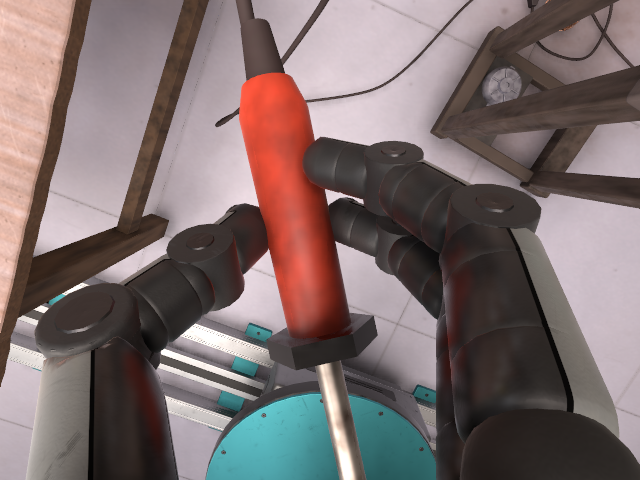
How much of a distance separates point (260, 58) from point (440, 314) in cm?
9.6

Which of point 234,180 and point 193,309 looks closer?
point 193,309

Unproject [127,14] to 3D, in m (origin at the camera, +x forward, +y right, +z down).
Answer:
(0.729, -0.374, -0.438)

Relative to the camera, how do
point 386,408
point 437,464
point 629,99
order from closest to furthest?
point 437,464, point 629,99, point 386,408

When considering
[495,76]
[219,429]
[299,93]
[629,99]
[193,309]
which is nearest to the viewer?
[193,309]

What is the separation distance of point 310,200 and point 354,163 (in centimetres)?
2.1

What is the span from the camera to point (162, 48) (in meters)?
0.74

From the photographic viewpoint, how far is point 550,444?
0.127 feet

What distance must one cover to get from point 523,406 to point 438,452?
0.100 feet

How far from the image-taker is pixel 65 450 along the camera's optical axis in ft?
0.20

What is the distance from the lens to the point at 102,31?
0.73 metres

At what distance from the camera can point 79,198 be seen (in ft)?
2.65

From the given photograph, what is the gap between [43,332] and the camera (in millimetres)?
83

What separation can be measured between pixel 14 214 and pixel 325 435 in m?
0.57

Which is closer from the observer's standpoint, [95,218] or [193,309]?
[193,309]

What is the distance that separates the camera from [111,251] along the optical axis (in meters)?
0.59

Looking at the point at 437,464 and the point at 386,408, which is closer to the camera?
the point at 437,464

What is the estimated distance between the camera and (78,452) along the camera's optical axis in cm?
6.1

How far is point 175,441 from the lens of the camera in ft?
3.12

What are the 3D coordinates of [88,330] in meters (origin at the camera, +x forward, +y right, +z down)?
(0.083, -0.051, 0.020)

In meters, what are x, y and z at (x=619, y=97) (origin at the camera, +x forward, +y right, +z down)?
(0.307, 0.245, -0.116)

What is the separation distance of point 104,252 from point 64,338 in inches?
22.00

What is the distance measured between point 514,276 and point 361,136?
76.3 centimetres
